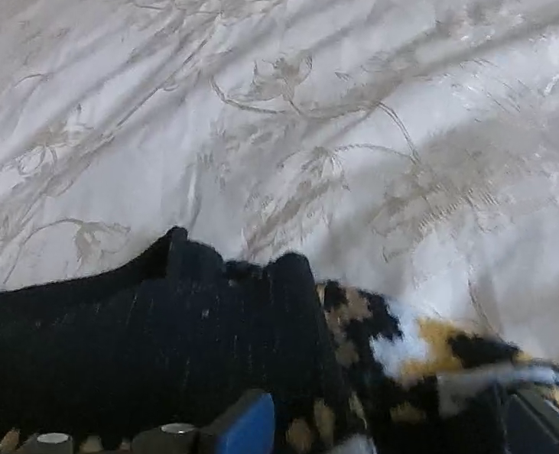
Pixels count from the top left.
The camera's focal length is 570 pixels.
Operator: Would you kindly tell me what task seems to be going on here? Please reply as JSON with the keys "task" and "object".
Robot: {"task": "handling or folding a garment", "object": "dark patterned knitwear"}
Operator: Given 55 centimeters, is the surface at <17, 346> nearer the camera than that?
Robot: yes
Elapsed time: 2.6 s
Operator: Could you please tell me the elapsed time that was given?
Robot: The elapsed time given is 2.6 s.
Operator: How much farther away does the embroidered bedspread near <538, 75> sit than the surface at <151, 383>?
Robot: 4.0 centimeters
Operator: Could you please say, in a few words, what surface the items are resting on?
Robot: A pale, floral-patterned fabric cover
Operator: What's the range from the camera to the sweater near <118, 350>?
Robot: 22.9 centimeters
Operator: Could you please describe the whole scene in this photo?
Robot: A dark knitted garment, with patches of yellow, white and beige patterning, lies on a pale, shiny fabric decorated with a floral design. Parts of what seems to be a gripper, including a blue piece, are visible along the bottom edge. The image is a little blurry and softly lit.
